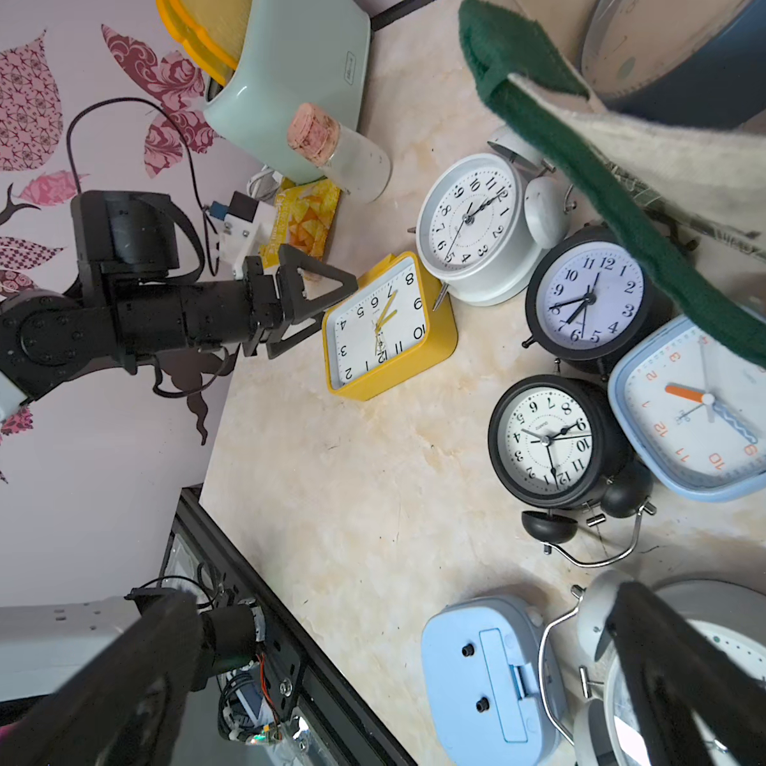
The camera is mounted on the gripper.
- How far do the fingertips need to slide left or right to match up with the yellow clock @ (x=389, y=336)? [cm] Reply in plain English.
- The left/right gap between the gripper fingers and the yellow clock @ (x=389, y=336) measures 2.0 cm left.
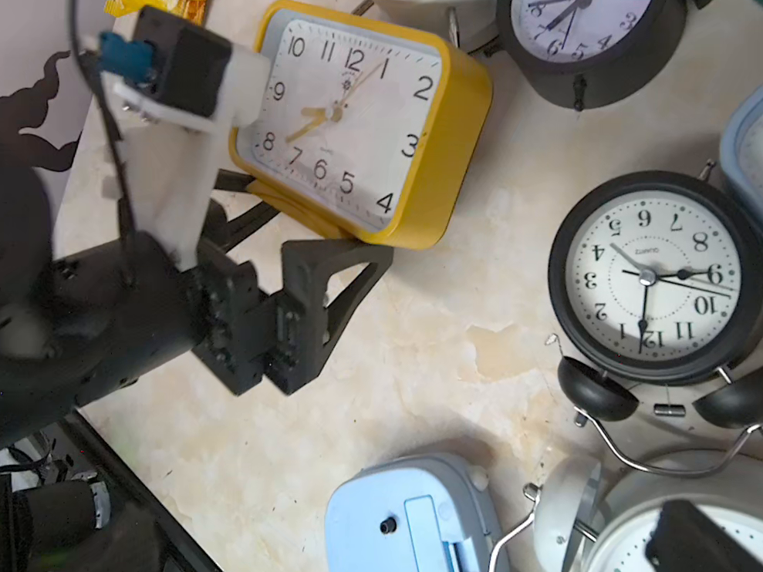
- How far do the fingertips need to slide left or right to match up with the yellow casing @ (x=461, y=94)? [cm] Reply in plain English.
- The left/right gap between the gripper fingers and the yellow casing @ (x=461, y=94) measures 2.6 cm right.
